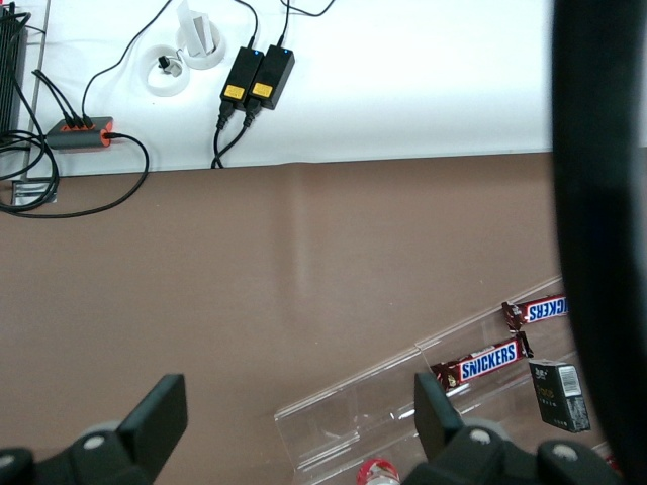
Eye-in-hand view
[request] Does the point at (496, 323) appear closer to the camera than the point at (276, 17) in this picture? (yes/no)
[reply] Yes.
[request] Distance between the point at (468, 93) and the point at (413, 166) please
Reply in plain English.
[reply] 15.3 cm
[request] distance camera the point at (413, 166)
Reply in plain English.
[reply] Roughly 67.5 cm.
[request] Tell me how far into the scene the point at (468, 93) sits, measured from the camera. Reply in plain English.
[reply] It's roughly 67.8 cm from the lens.
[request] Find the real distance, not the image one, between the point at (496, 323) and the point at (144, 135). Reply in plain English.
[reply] Around 62.3 cm.
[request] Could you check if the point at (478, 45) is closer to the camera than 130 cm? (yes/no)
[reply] Yes.
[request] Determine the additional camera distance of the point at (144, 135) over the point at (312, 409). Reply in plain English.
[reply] Looks like 11.1 cm.
